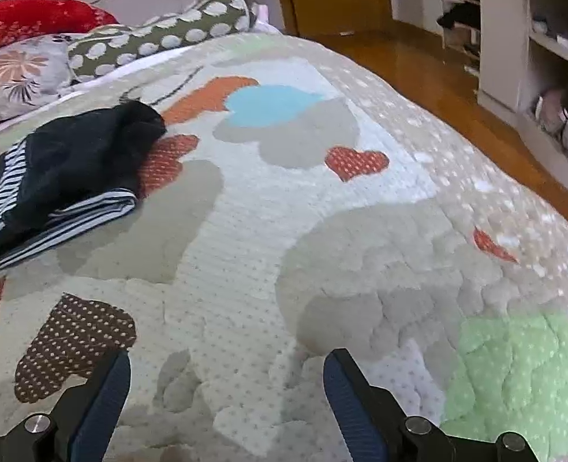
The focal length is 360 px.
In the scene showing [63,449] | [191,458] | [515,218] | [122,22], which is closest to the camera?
[63,449]

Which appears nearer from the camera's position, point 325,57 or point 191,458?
point 191,458

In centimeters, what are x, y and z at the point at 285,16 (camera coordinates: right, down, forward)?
(7.7, -166.0, 239.5)

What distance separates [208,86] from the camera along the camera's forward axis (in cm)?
38.1

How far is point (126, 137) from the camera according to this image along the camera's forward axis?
249 mm

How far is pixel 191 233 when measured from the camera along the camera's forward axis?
8.03 inches

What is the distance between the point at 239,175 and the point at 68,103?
46.2cm

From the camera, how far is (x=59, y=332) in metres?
0.160

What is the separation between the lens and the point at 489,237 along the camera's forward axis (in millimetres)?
174

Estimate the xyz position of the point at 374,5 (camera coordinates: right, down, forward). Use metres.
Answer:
(0.835, -1.877, 2.474)

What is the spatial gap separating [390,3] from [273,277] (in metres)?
3.178

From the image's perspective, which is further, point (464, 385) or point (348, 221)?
point (348, 221)

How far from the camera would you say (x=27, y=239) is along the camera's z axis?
21.0 cm

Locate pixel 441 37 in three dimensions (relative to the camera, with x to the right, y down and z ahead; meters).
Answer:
(1.191, -1.399, 2.119)

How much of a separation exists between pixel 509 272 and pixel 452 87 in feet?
6.047

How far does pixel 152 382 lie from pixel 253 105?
0.867 feet

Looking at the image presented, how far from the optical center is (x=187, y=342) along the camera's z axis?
148mm

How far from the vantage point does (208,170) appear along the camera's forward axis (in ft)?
0.829

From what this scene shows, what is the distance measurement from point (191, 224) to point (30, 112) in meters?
0.641

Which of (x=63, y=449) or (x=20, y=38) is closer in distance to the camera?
(x=63, y=449)

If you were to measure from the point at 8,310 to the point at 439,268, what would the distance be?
0.258 meters

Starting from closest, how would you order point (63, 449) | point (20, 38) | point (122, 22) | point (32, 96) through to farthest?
point (63, 449)
point (32, 96)
point (20, 38)
point (122, 22)

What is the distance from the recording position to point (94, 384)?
82mm
